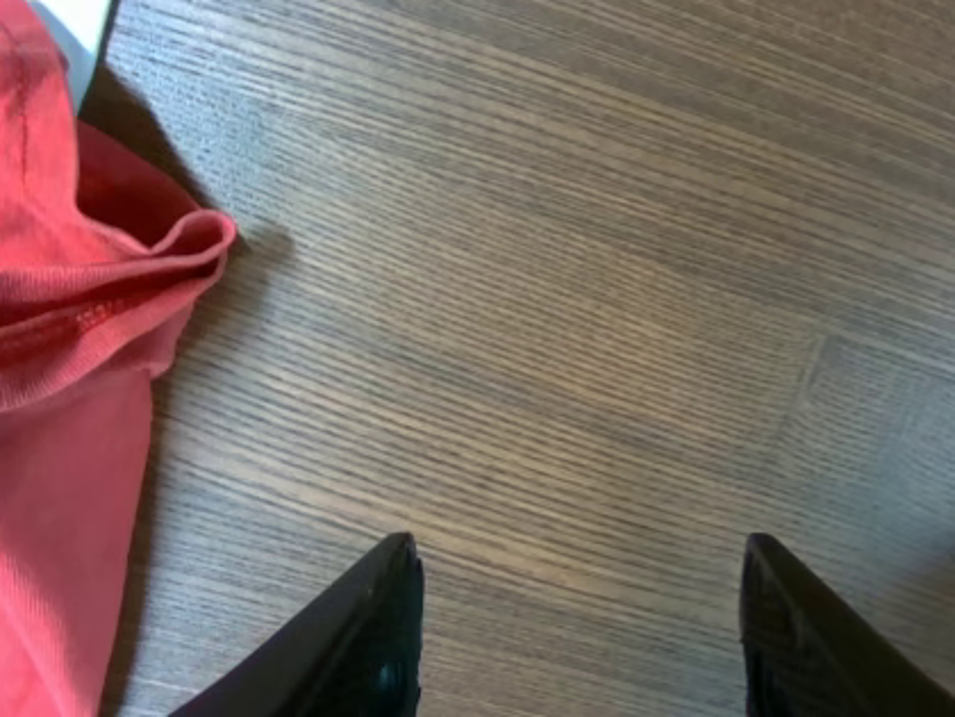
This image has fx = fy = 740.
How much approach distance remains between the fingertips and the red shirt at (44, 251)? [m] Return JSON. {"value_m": 0.096}
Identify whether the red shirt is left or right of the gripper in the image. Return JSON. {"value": "left"}
